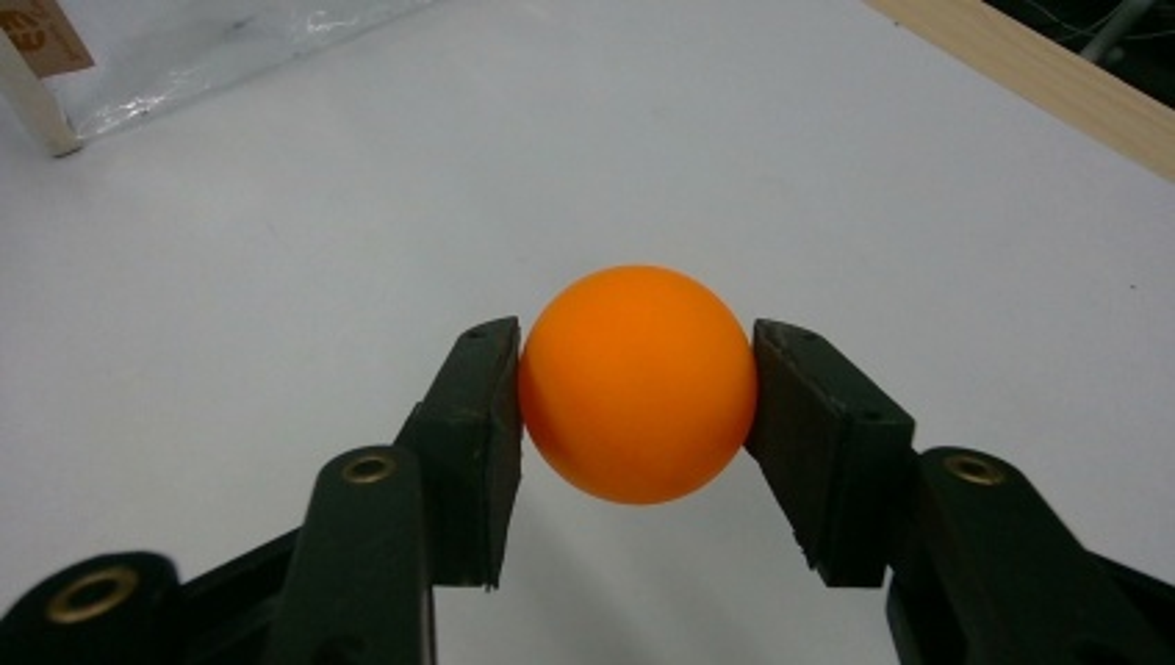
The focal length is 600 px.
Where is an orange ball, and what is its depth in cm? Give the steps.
Pixel: (638, 386)
Endpoints: (637, 267), (637, 502)
Size in pixels = 502 - 267 = 235 px
Physical size ≈ 3.5 cm
Depth = focal length × physical size / size in pixels = 600 × 3.5 / 235 = 8.9 cm
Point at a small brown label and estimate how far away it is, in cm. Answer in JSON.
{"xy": [51, 48], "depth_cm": 20.4}
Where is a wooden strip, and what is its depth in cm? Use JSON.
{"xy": [1012, 56], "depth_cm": 32.6}
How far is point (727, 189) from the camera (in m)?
0.241
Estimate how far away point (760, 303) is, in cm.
21.6
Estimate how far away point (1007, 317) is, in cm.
22.0
